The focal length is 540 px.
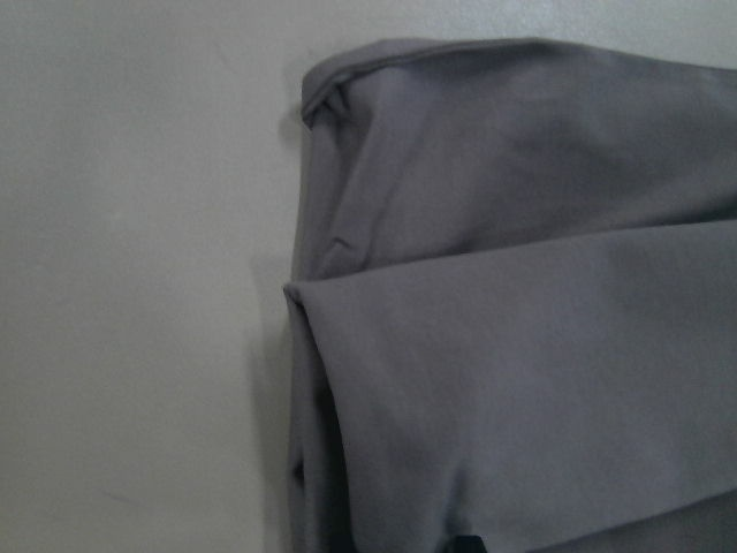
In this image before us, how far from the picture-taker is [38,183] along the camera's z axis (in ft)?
0.599

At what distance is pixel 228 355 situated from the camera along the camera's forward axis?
185mm

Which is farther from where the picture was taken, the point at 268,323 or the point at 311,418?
the point at 268,323

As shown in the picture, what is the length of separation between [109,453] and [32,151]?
4.17 inches

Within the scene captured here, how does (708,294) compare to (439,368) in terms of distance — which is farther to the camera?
(708,294)

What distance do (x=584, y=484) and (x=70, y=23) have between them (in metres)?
0.239

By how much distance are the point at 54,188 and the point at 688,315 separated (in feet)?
0.745

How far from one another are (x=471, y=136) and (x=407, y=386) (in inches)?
3.67

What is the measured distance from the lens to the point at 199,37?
19.7 cm

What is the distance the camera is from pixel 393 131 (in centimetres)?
18.5

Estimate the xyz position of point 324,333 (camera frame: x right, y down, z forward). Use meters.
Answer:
(-0.014, 0.016, 0.162)

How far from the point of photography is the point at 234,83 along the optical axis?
0.197 m

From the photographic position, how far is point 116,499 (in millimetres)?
175

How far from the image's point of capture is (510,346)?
173 mm

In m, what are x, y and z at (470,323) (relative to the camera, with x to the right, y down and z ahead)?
(0.032, 0.014, 0.171)

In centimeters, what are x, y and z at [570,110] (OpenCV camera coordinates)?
(7.6, -6.4, 20.3)

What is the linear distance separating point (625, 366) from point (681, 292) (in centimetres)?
3.5

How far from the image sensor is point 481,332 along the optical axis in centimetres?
17.1

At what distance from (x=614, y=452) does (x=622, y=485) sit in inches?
0.46

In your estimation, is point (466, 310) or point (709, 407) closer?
point (466, 310)

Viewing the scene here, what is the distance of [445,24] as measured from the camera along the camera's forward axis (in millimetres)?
212
